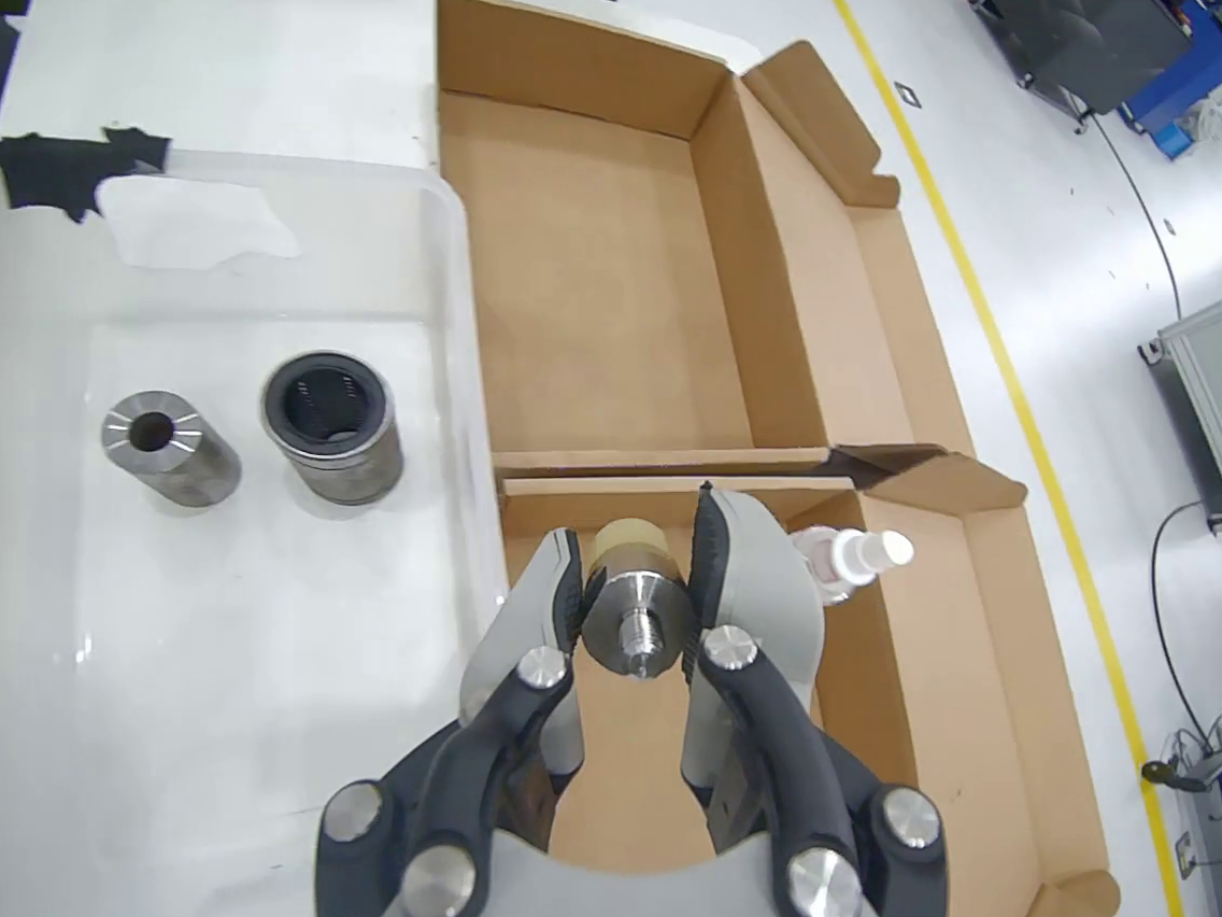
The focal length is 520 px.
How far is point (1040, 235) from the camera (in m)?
2.107
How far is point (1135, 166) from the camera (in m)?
3.088
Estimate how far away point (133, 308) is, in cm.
25.1
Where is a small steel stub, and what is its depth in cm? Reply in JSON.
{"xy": [153, 436], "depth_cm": 21.3}
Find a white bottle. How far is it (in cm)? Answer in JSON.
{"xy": [841, 559], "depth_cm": 23.5}
